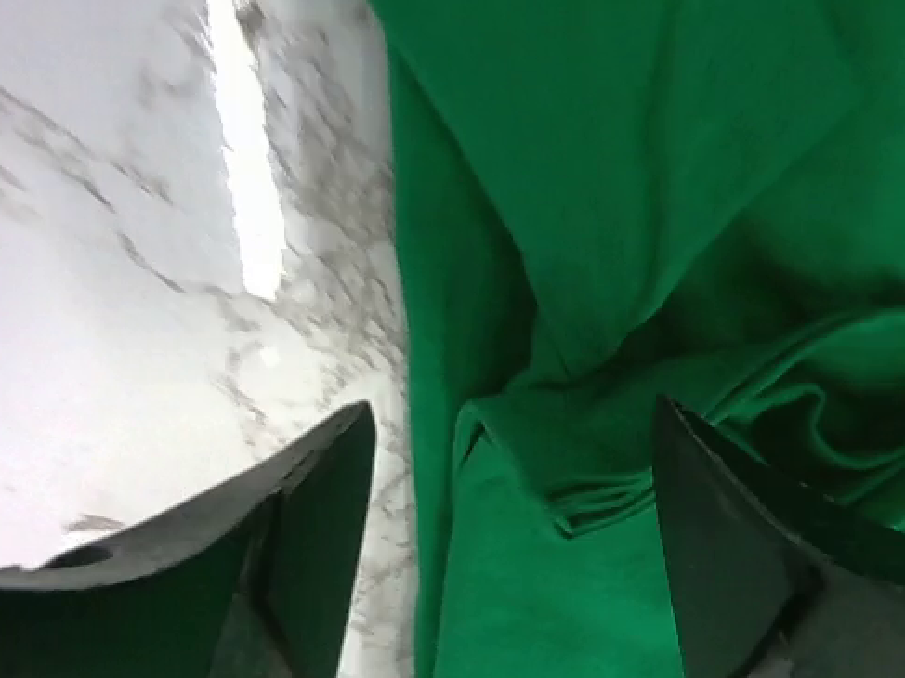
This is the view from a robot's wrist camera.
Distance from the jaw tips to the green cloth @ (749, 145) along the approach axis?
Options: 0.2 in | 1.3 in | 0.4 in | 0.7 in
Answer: 1.3 in
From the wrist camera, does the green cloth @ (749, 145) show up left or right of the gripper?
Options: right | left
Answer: right
